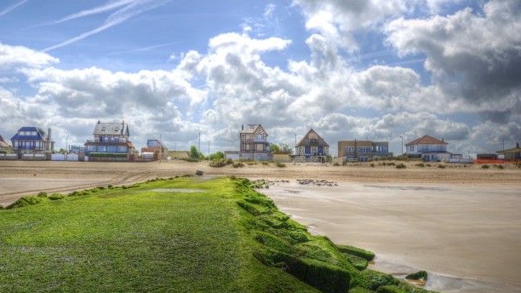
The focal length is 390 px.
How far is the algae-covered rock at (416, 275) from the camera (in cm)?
578.5
